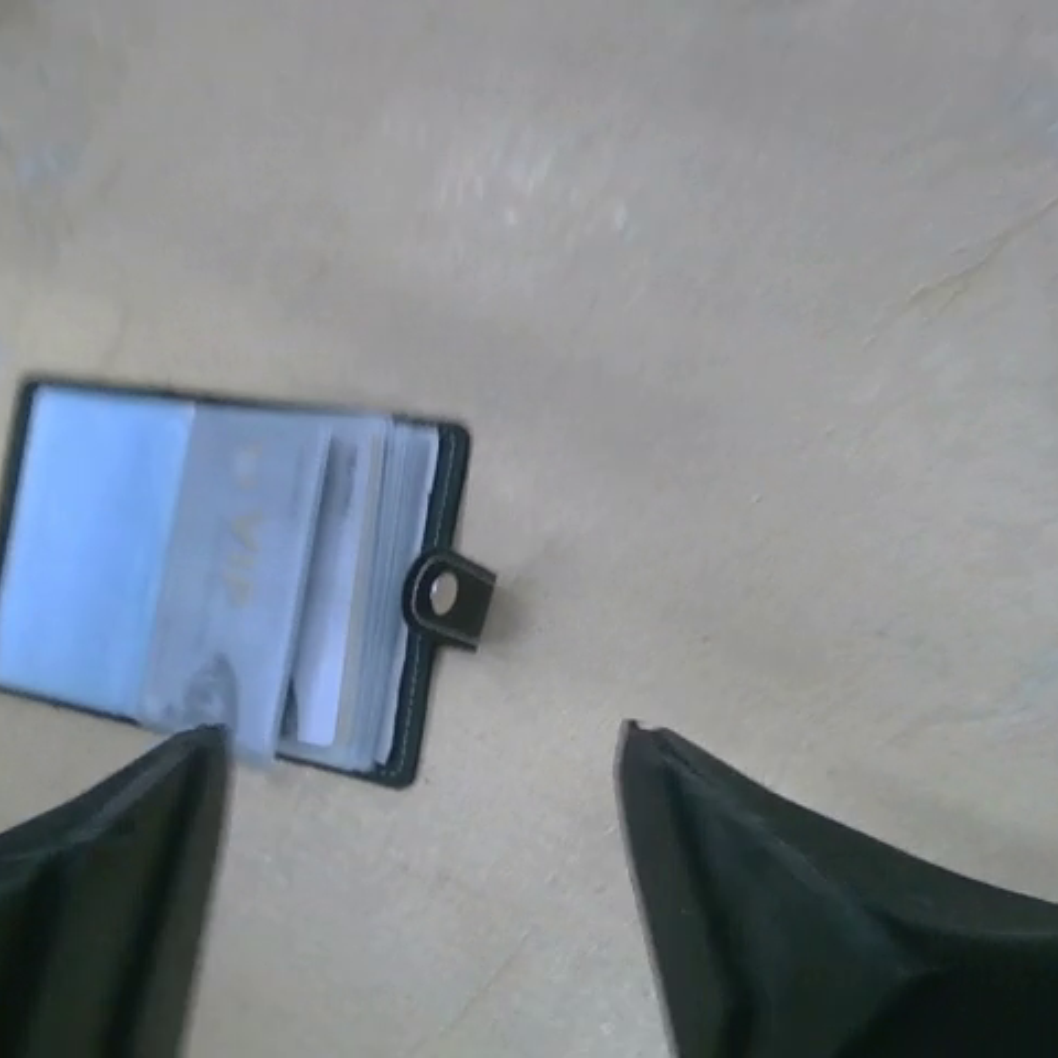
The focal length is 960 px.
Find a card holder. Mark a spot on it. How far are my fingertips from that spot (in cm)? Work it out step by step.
Where the fingertips would meet: at (422, 776), depth: about 14.6 cm
Card holder: at (106, 497), depth: about 29.9 cm
Forward = object depth - fingertip depth = 29.9 - 14.6 = 15.3 cm
Right of the fingertips: about -10.1 cm
Down from the fingertips: about -4.9 cm
Total distance = sqrt(forward^2 + right^2 + down^2) = sqrt(15.3^2 + (-10.1)^2 + (-4.9)^2) = 19.0 cm
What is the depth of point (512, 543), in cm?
26.5
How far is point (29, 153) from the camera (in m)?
0.335
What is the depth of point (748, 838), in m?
0.120
